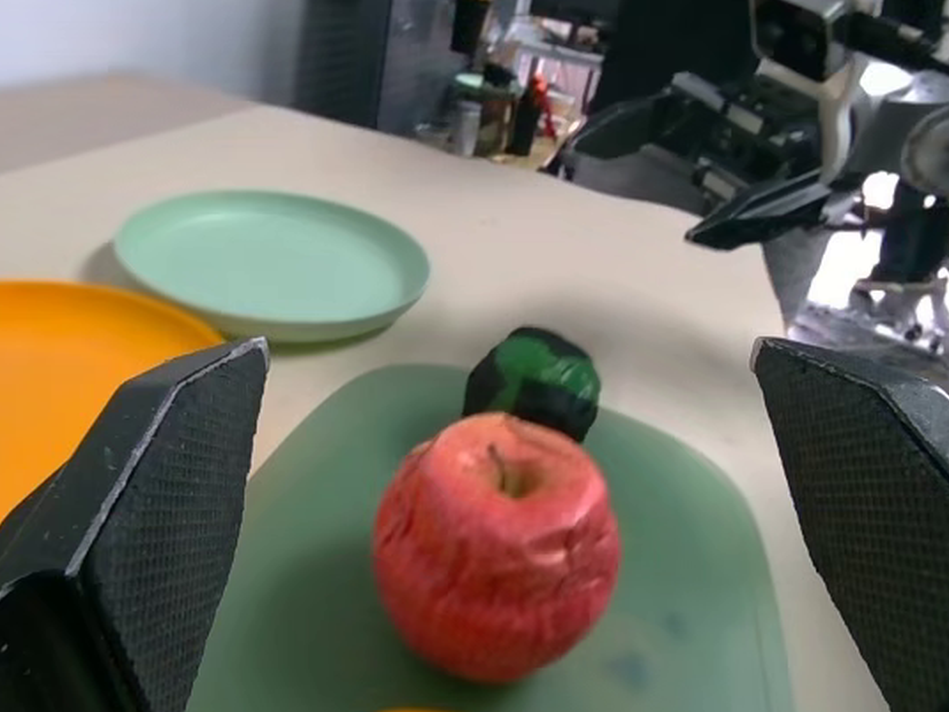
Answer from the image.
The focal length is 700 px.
A gripper closing on the pink-red toy apple needs an opening of about 74mm.
The range from the camera to the pink-red toy apple is 187mm.
